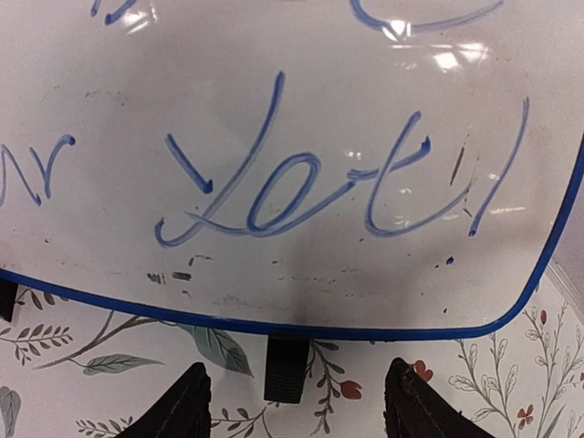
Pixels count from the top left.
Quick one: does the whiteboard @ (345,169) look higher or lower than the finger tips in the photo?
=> Higher
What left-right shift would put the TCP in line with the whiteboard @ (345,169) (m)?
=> Right: 0.012 m
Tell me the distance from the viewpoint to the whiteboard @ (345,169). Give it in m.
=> 0.078 m
